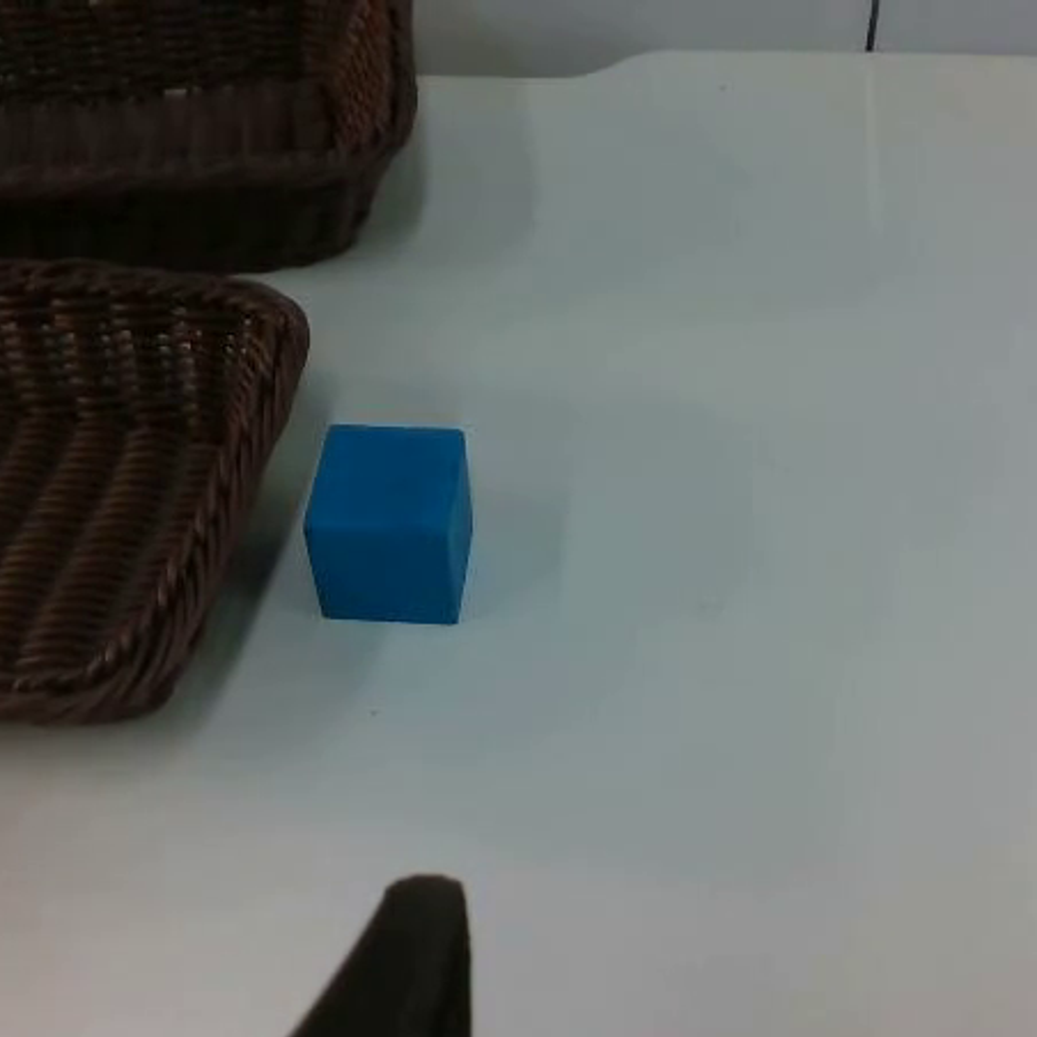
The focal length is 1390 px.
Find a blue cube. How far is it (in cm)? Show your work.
Position in the image: (386, 524)
Edge pixels: (385, 621), (391, 428)
Span in the image = √((391 − 385)² + (621 − 428)²) = 193 px
True span ≈ 6.8 cm
Distance from the camera = focal length × true span / span in the image = 1390 × 6.8 / 193 = 49.0 cm
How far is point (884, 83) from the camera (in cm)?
69.9
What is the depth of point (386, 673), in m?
0.483
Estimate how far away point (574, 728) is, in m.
0.464
